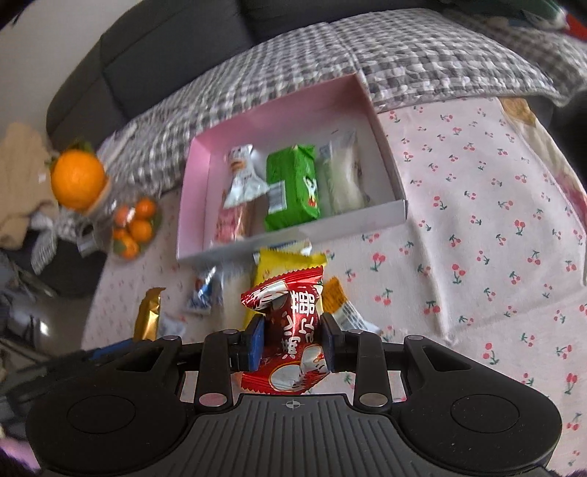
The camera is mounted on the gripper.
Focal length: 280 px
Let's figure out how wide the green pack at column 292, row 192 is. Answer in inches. It's about 1.9 in across.
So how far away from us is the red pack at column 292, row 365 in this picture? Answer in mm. Somewhere near 118 mm.
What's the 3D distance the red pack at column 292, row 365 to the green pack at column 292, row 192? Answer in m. approx 0.180 m
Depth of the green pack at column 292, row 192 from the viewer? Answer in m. The camera is 0.261 m from the green pack at column 292, row 192.
